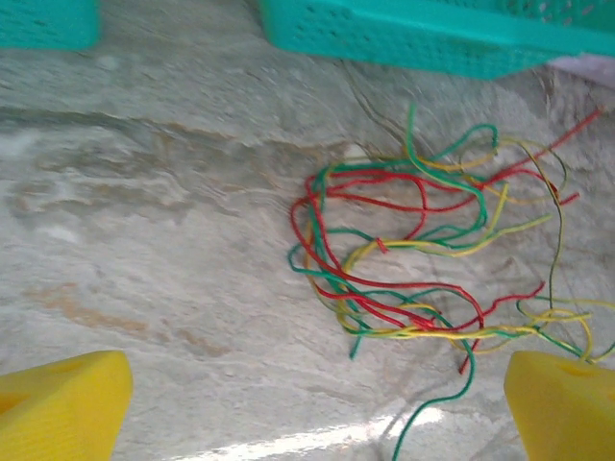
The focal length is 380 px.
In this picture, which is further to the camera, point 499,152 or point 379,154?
point 499,152

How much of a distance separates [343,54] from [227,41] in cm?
8.4

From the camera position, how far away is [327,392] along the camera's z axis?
0.257 meters

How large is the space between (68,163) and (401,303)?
24.1 centimetres

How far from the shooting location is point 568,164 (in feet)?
1.078

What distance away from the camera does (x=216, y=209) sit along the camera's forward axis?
0.253 m

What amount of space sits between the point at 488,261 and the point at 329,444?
0.182 meters

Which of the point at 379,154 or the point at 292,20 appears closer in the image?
the point at 292,20

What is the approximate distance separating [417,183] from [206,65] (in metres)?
0.169

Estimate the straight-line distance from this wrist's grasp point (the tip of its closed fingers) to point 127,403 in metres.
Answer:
0.049

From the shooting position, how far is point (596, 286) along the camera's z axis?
0.321m

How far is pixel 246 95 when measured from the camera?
0.266 meters

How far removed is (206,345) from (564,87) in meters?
0.372

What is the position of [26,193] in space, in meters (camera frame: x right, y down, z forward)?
(-0.174, -0.023, 0.227)

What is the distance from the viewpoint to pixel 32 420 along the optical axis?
0.064 metres

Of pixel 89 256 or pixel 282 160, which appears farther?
pixel 282 160

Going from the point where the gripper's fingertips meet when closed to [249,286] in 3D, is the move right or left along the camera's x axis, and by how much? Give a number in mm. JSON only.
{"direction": "left", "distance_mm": 43}

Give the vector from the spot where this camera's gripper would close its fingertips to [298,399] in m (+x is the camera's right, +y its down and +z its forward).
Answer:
(-0.011, 0.077, 0.159)

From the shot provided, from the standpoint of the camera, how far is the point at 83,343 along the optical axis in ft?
0.739

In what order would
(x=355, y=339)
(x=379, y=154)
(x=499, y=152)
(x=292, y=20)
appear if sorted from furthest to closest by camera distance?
(x=499, y=152) → (x=379, y=154) → (x=355, y=339) → (x=292, y=20)

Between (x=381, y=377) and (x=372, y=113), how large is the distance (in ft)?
0.641

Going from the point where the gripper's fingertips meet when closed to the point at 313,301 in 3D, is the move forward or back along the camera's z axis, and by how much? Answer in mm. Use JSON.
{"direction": "forward", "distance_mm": 169}

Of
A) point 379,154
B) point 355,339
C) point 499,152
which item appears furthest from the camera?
point 499,152

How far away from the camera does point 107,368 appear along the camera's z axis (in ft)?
0.281

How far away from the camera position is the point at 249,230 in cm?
25.6

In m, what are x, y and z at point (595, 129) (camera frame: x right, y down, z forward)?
(0.259, -0.093, 0.341)

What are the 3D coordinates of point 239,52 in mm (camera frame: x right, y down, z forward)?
(-52, -128, 269)
